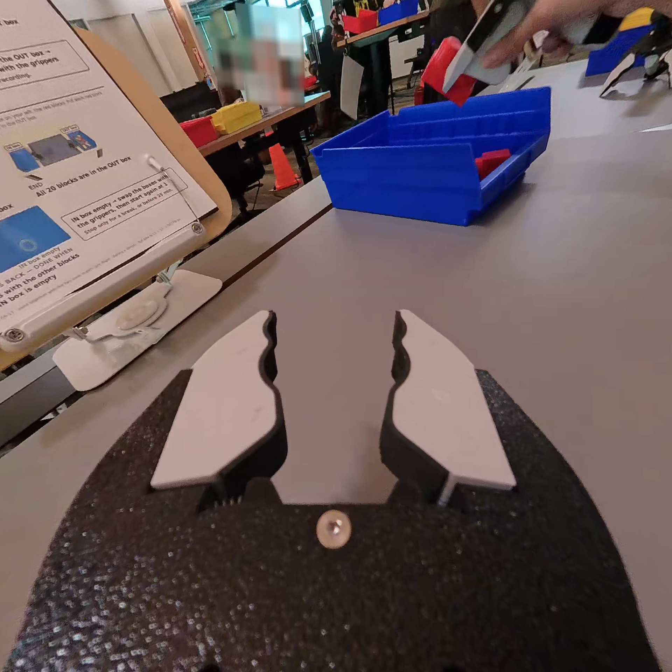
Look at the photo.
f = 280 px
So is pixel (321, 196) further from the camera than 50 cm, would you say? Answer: yes
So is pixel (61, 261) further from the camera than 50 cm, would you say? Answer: no
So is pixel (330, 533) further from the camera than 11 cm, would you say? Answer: no
